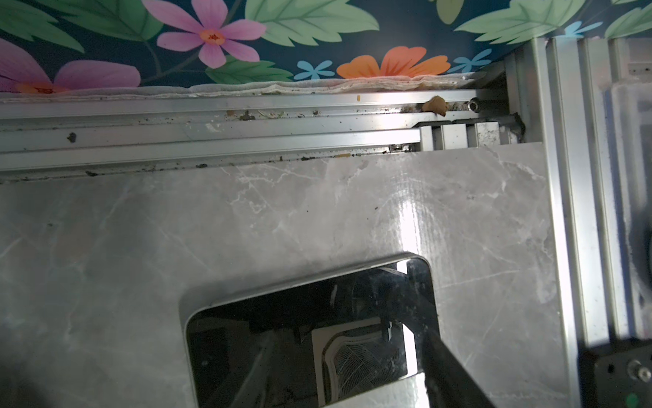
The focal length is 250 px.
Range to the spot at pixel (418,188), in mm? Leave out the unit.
166
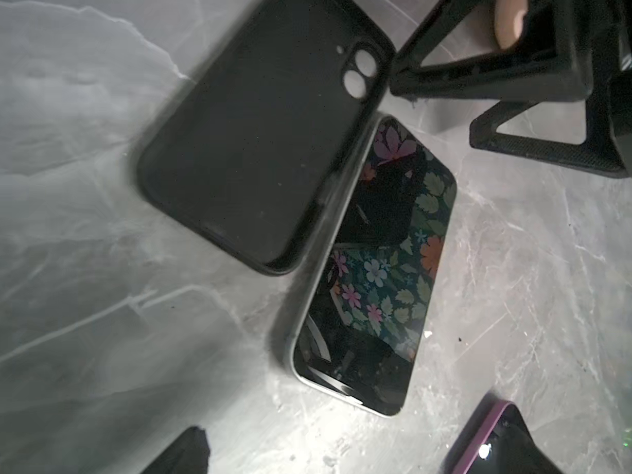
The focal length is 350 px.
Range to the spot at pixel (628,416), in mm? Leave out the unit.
288
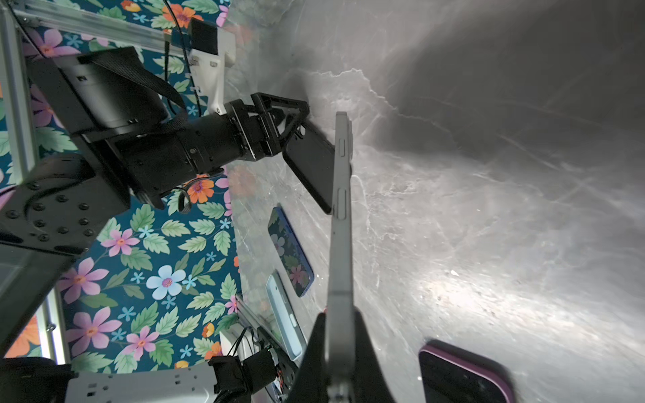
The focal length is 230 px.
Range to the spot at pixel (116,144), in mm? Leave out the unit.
187
